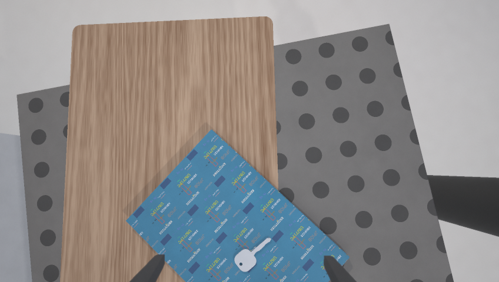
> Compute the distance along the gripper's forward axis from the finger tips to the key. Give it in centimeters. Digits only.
22
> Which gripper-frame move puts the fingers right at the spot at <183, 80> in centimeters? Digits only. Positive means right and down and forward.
(-9, -10, 29)
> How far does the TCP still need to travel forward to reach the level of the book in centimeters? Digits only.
24
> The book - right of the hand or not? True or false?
False
